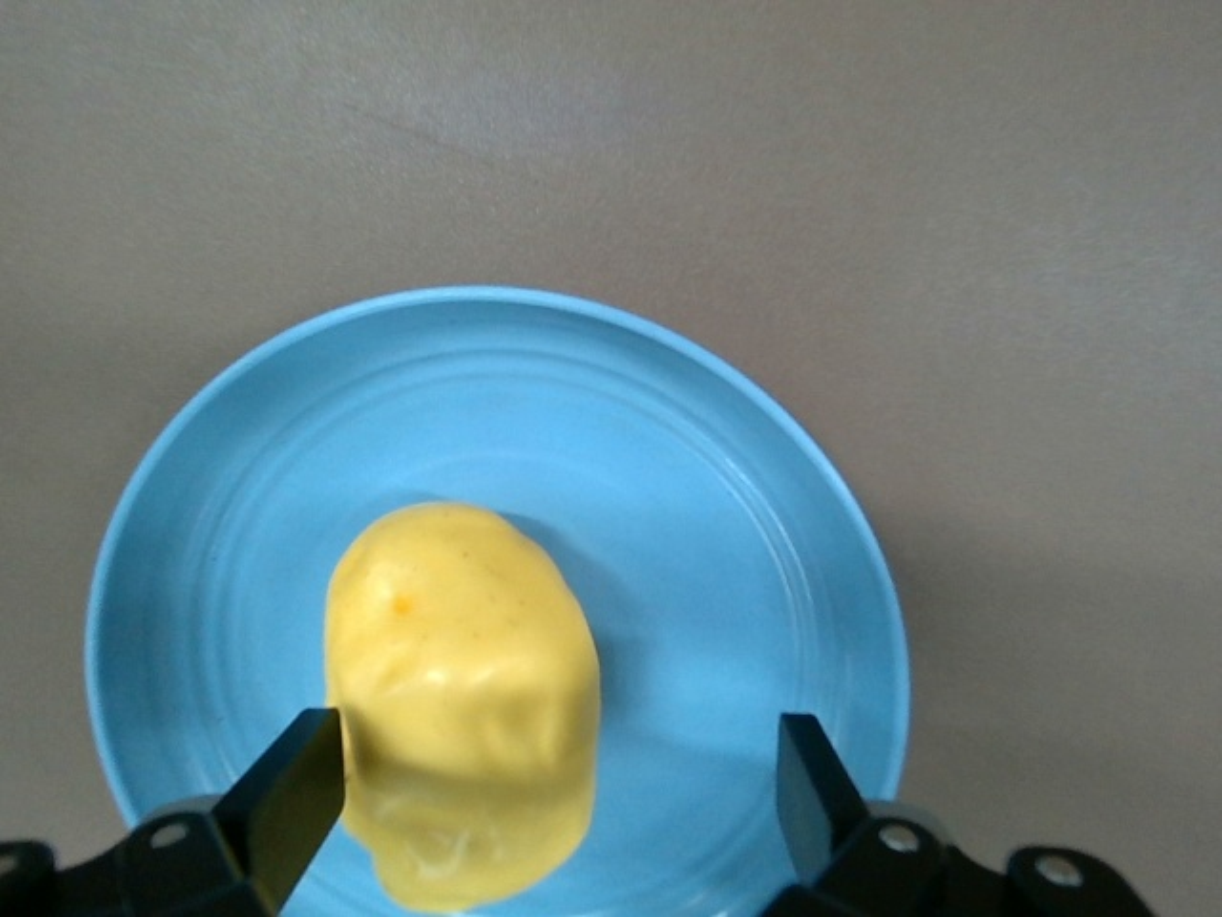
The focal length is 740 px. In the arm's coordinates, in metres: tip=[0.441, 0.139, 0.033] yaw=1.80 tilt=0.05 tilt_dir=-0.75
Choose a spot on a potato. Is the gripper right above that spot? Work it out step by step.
Potato: at (464, 711)
Where the gripper would land: (567, 730)
Gap right in the picture ≈ -0.019 m
Gap up in the picture ≈ 0.012 m
Picture right, in the arm's axes = (cos(yaw), sin(yaw)) = (cos(1.80), sin(1.80)) = (-0.227, 0.974)
Picture up, in the arm's axes = (-sin(yaw), cos(yaw)) = (-0.974, -0.227)
Move = gap right × picture right + gap up × picture up = -0.019 × (-0.227, 0.974) + 0.012 × (-0.974, -0.227) = (-0.007, -0.021) m
Goal = tip + move = (0.441, 0.139) + (-0.007, -0.021) = (0.434, 0.118) m
Length of the move = √((-0.007)² + (-0.021)²) = 0.022 m
Lined up (within 0.02 m)? 0.022 ≥ 0.02, so no
